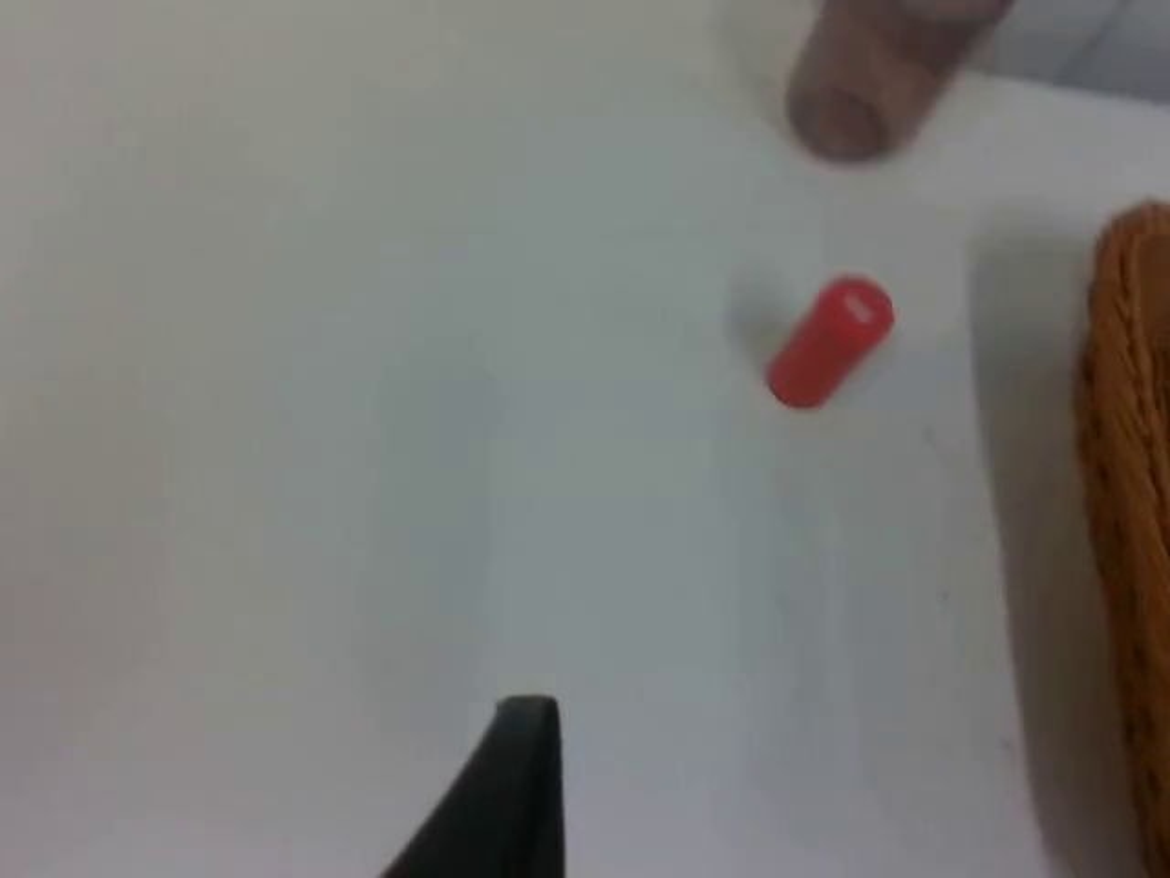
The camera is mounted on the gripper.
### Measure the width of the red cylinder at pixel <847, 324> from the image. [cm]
3 cm

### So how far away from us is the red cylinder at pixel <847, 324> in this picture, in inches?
17 in

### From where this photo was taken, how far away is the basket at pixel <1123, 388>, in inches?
17 in

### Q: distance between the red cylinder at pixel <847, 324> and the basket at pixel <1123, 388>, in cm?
10 cm

